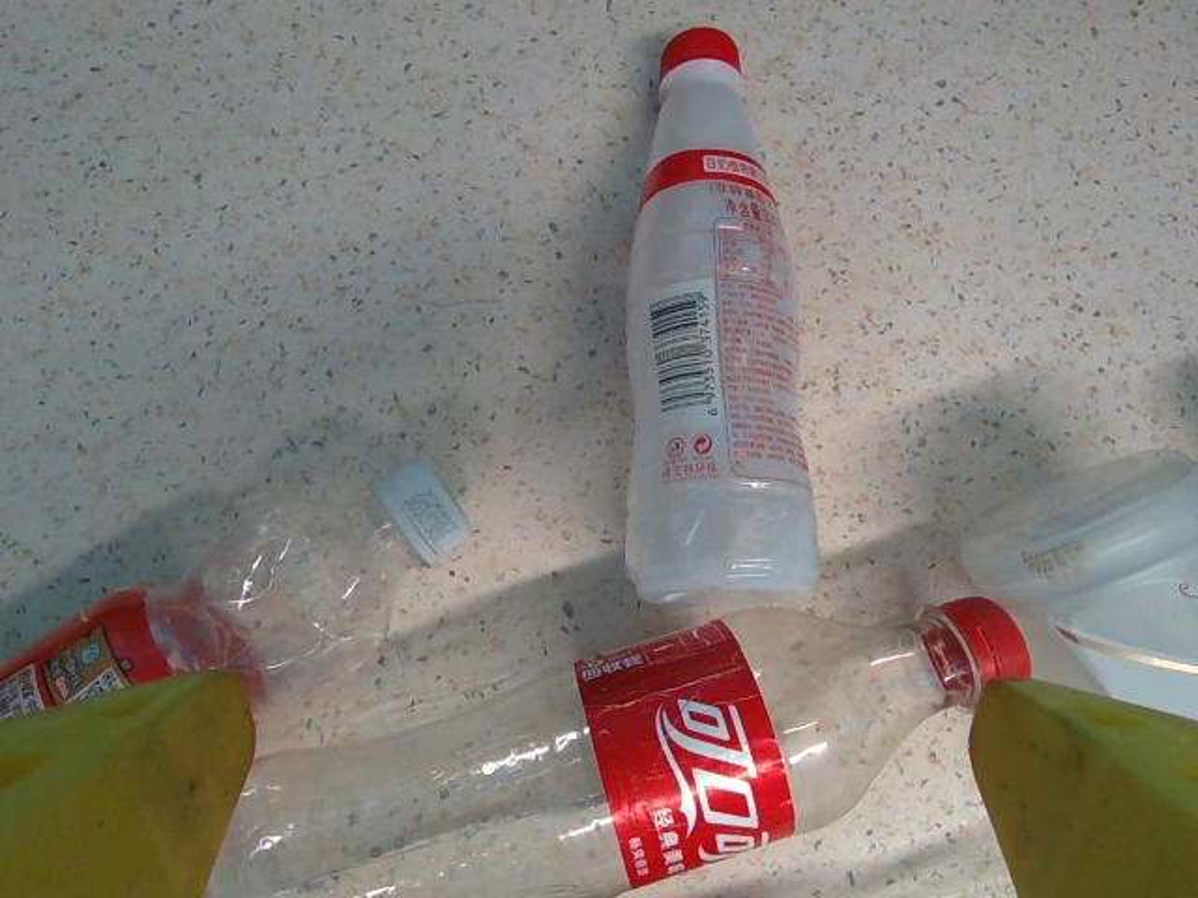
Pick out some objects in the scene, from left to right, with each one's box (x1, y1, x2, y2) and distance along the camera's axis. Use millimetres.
- white plastic bottle: [0, 458, 470, 728], 235 mm
- white plastic bottle: [210, 599, 1031, 898], 178 mm
- clear bottle white cap: [374, 456, 470, 565], 212 mm
- white plastic bottle: [625, 28, 818, 601], 194 mm

